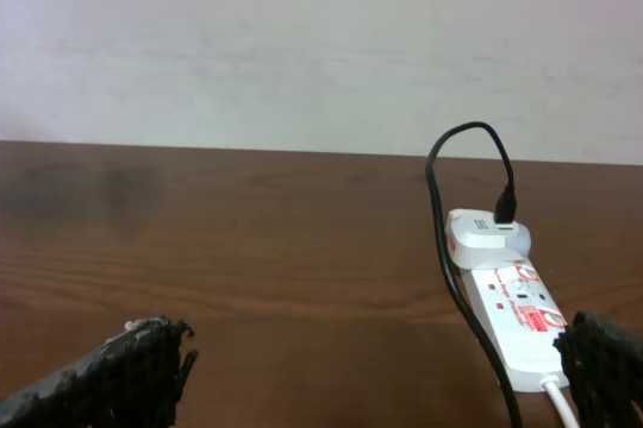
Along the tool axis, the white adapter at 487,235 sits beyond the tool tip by 22.4 centimetres.
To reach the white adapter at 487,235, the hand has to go right.
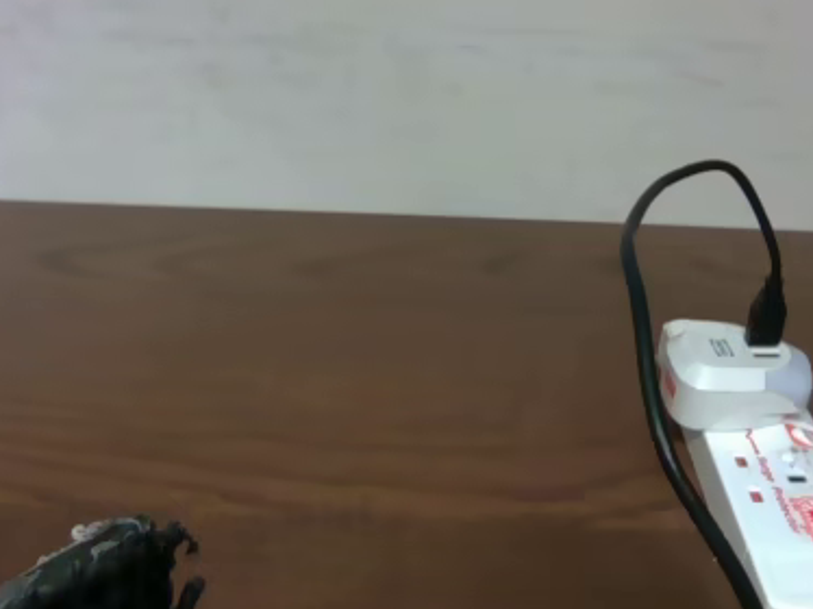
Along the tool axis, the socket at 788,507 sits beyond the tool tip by 16.9 centimetres.
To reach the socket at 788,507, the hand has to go right.
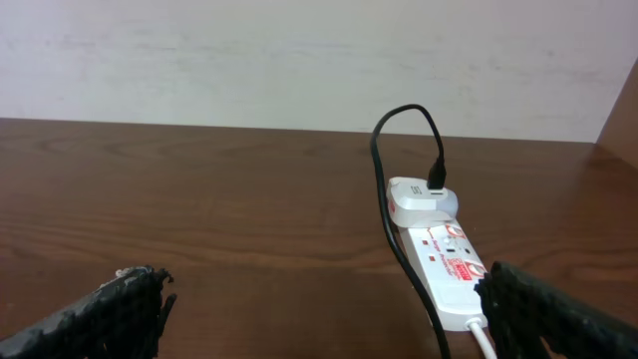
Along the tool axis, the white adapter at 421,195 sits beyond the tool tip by 22.7 centimetres.
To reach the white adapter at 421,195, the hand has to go right.
